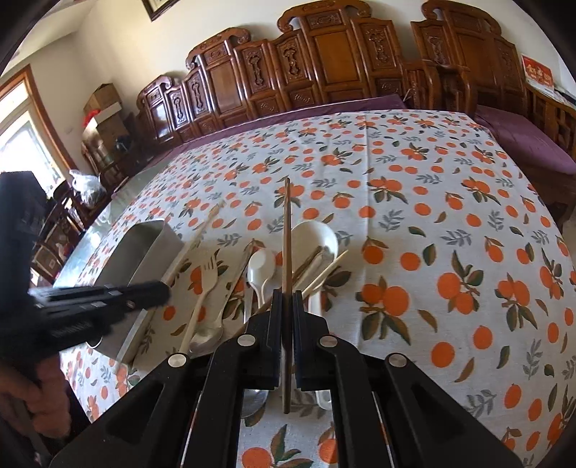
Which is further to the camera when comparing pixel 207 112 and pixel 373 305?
pixel 207 112

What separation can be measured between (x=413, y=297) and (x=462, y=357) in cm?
7.1

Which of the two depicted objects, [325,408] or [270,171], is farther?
[270,171]

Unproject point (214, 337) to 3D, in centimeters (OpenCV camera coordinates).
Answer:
(-7.1, 9.2, 19.5)

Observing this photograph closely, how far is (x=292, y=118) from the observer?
0.955 m

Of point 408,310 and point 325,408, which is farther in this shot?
point 408,310

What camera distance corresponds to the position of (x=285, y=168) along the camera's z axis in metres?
0.380

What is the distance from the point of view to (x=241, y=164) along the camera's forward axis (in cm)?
45.8

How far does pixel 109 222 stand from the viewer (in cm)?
58.4

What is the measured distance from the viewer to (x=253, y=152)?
48.3 centimetres

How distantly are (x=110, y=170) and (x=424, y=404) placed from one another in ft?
6.999

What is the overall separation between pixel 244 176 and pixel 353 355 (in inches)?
15.56

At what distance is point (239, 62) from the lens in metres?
0.997

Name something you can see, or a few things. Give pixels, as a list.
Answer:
- dark chopstick (286, 233)

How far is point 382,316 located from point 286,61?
4.330ft

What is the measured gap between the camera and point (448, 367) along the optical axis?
11.5 cm

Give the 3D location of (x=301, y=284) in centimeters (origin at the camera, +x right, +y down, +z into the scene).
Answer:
(1.4, 3.8, 20.0)

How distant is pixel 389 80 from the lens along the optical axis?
815 mm
